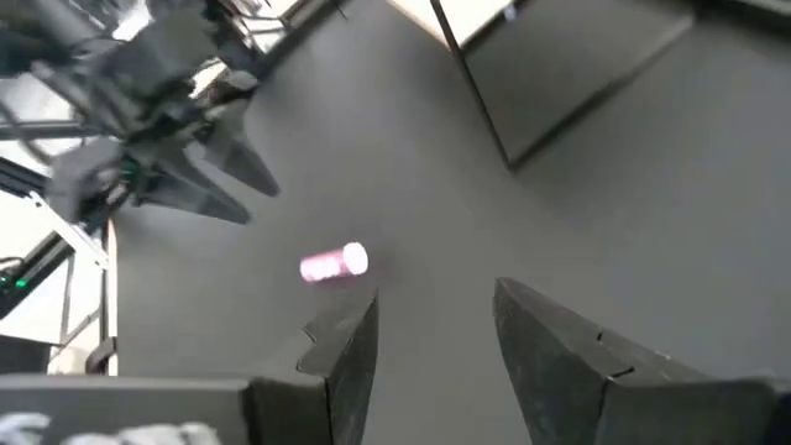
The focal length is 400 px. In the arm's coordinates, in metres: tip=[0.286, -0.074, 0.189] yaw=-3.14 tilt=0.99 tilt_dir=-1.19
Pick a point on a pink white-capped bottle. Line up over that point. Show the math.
Pink white-capped bottle: at (339, 263)
Where the gripper would land: (562, 387)
Error right in the image ≈ -0.169 m
Error up in the image ≈ 0.112 m
Image right, in the arm's axes = (cos(yaw), sin(yaw)) = (cos(-3.14), sin(-3.14)) = (-1.000, -0.002)
Image up, in the arm's axes = (-sin(yaw), cos(yaw)) = (0.002, -1.000)
Move = error right × image right + error up × image up = -0.169 × (-1.000, -0.002) + 0.112 × (0.002, -1.000) = (0.169, -0.112) m
New position = tip + move = (0.286, -0.074) + (0.169, -0.112) = (0.455, -0.186) m
Length of the move = √(0.169² + (-0.112)²) = 0.203 m
Lined up before the move (within 0.02 m)? 0.203 ≥ 0.02, so no
